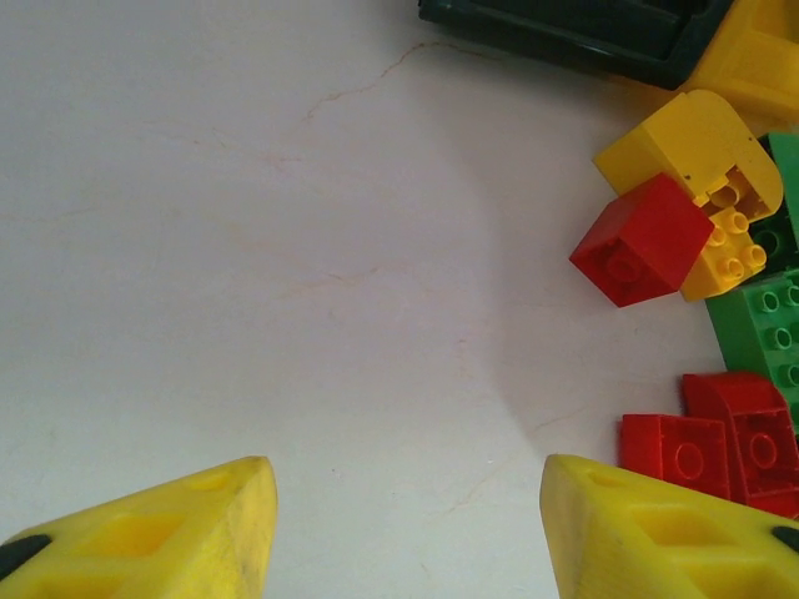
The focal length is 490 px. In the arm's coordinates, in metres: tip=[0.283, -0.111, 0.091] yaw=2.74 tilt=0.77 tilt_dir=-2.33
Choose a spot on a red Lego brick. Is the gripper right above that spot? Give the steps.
Red Lego brick: at (644, 242)
Spot straight below the gripper: (335, 459)
Error right in the image ≈ 0.109 m
Error up in the image ≈ 0.077 m
Image right, in the arm's axes = (cos(yaw), sin(yaw)) = (cos(2.74), sin(2.74)) = (-0.920, 0.391)
Image up, in the arm's axes = (-sin(yaw), cos(yaw)) = (-0.391, -0.920)
Move = error right × image right + error up × image up = 0.109 × (-0.920, 0.391) + 0.077 × (-0.391, -0.920) = (-0.130, -0.028) m
Goal = tip + move = (0.283, -0.111) + (-0.130, -0.028) = (0.153, -0.139) m
Distance to move = √((-0.130)² + (-0.028)²) = 0.133 m
Lined up (within 0.02 m)? 0.133 ≥ 0.02, so no
